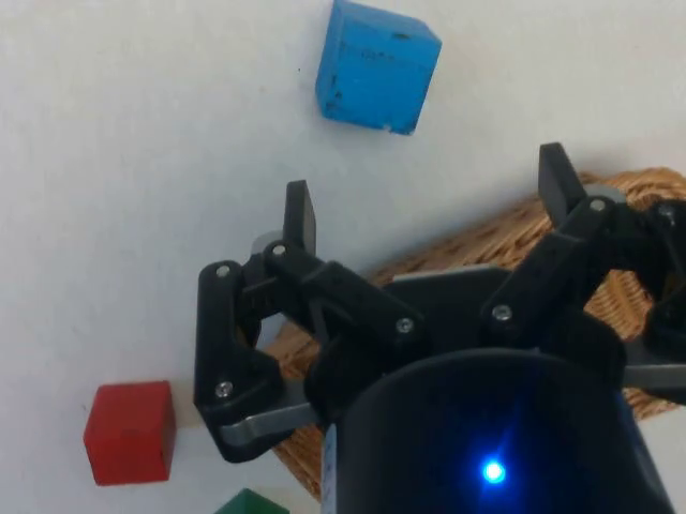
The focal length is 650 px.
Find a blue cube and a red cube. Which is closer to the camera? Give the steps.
Blue cube: at (379, 56), depth ≈ 31.7 cm
Red cube: at (130, 434), depth ≈ 42.8 cm
Depths: 31.7 < 42.8
Answer: blue cube
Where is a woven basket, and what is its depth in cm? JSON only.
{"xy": [504, 240], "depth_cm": 36.4}
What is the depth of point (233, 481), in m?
0.533
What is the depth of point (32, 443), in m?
0.489
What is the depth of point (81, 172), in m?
0.384
